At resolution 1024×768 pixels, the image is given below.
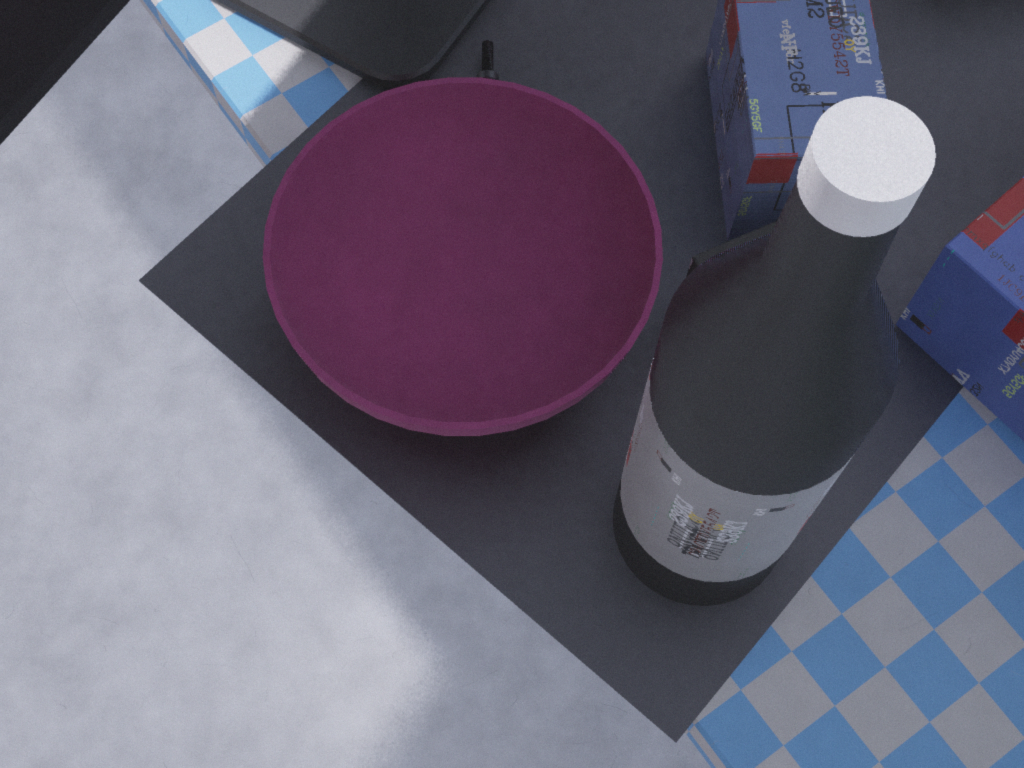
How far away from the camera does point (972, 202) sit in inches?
26.73

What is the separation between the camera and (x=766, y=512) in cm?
47.6

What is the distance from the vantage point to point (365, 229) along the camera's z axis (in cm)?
65.1

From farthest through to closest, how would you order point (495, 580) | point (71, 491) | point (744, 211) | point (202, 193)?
point (202, 193) > point (71, 491) > point (744, 211) > point (495, 580)

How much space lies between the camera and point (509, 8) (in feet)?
2.362

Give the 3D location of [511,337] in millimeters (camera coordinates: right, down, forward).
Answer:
(0, -22, 641)

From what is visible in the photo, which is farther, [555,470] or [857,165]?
[555,470]

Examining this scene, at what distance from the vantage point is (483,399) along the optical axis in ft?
2.043

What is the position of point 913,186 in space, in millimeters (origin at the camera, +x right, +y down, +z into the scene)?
(96, -47, 331)

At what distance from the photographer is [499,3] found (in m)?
0.721

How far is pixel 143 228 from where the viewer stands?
1470mm

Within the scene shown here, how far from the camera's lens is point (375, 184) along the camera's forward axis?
25.56 inches

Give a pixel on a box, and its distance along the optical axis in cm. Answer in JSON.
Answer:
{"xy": [781, 92], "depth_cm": 61.2}

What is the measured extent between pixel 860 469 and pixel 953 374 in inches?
2.59

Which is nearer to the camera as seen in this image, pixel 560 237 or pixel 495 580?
pixel 495 580

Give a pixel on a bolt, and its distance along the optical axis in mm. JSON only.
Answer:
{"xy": [487, 61], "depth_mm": 697}

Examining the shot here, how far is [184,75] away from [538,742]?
82.7 centimetres

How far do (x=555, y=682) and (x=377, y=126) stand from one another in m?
0.772

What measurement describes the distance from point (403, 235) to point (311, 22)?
0.429 ft
